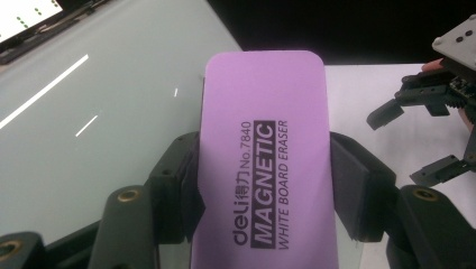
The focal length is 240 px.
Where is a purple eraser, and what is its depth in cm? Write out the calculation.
Pixel: (266, 226)
Opposite edges: (200, 160), (329, 160)
Apparent span = 329 - 200 = 129 px
Actual span ≈ 4.4 cm
Depth = focal length · actual span / apparent span = 240 · 4.4 / 129 = 8.2 cm
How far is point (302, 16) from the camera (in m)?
0.586
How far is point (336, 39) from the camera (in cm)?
58.3
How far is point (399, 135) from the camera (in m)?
0.338
